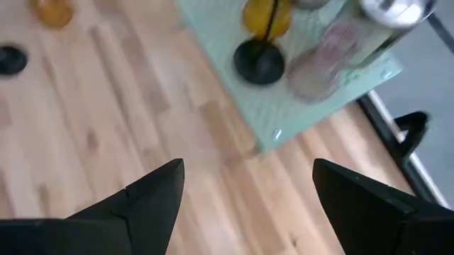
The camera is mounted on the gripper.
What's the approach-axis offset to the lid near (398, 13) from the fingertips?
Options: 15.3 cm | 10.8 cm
15.3 cm
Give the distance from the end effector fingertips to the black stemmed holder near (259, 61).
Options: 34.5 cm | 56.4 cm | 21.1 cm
21.1 cm
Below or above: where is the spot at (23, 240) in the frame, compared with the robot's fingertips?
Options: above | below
below
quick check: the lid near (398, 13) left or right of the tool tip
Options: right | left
right
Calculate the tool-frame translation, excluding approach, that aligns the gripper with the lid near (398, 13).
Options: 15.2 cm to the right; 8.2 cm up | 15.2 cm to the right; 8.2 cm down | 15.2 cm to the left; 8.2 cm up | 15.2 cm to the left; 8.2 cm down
15.2 cm to the right; 8.2 cm up
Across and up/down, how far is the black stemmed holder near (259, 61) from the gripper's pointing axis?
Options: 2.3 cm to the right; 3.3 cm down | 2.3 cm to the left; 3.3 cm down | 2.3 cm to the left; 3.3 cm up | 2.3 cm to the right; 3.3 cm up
2.3 cm to the right; 3.3 cm up
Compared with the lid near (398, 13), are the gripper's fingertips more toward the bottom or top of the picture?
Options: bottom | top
bottom
